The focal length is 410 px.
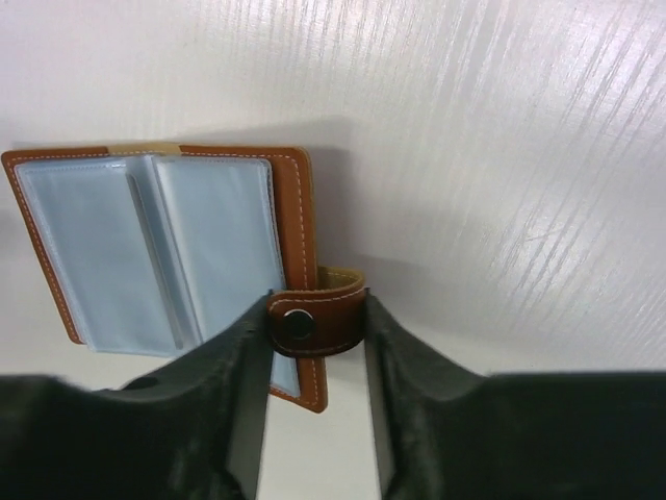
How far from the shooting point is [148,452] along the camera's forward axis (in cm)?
5.3

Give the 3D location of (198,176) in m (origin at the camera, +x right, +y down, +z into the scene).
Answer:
(-0.050, -0.028, 0.148)

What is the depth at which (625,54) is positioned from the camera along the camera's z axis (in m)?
0.115

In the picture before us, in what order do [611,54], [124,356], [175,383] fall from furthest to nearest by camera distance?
[124,356]
[611,54]
[175,383]

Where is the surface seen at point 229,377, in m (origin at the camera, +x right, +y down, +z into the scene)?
(-0.021, 0.025, 0.081)

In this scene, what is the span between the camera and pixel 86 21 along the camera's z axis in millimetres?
154

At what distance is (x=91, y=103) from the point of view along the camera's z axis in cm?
16.7

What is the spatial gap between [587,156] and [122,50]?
0.170 metres

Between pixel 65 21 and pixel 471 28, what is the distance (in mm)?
151

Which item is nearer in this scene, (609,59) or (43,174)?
(609,59)

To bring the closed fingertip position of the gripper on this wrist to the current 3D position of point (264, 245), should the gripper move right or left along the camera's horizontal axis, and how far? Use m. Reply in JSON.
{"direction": "left", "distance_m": 0.019}

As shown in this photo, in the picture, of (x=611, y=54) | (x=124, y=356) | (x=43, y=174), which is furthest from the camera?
(x=124, y=356)

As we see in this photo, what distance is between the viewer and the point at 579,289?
0.470 ft

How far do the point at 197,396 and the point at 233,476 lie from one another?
0.029 m

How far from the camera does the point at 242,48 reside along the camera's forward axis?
0.142 metres

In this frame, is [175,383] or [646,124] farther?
[646,124]

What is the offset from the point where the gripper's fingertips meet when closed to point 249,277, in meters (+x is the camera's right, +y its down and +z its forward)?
(-0.027, -0.010, 0.005)

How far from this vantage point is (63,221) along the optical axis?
0.178m

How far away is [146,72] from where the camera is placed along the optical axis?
0.155 meters

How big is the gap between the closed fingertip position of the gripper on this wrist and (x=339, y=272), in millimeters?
15

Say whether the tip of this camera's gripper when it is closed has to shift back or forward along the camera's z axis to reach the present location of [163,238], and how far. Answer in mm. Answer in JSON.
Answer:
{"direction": "forward", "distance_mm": 19}

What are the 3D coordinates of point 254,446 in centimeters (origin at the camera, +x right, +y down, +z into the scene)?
(-2.1, 5.1, 10.6)

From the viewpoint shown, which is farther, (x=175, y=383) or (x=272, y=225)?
(x=272, y=225)

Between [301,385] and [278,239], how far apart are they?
6.0 centimetres

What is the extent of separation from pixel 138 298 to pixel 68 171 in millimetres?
61

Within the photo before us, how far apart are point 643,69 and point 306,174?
102 millimetres

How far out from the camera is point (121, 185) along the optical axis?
0.525 feet
